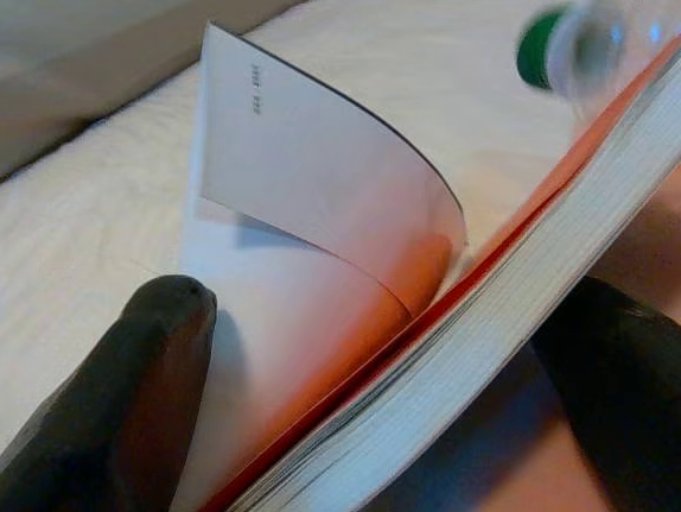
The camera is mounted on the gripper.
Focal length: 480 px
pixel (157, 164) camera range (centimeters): 51
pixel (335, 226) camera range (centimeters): 12
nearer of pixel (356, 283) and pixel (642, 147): pixel (642, 147)
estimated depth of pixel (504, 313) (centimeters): 7
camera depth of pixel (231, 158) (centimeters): 11
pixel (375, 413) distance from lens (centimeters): 7
